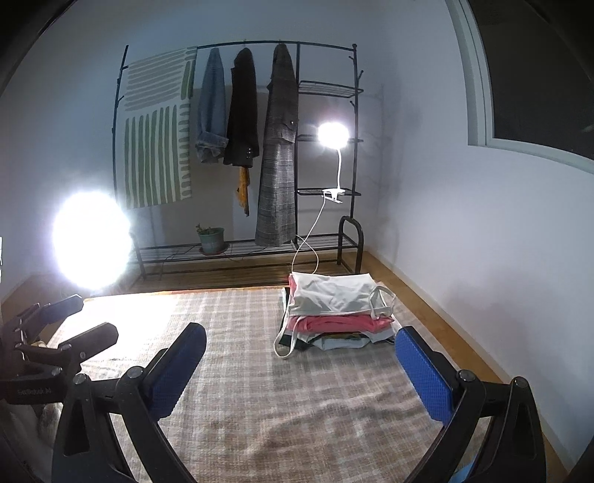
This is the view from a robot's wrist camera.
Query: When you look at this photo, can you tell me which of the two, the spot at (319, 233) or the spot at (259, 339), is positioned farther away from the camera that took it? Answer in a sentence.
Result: Out of the spot at (319, 233) and the spot at (259, 339), the one further from the camera is the spot at (319, 233).
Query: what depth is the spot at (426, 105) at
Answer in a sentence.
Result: Along the camera's viewing axis, the spot at (426, 105) is 0.876 m out.
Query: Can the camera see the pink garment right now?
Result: yes
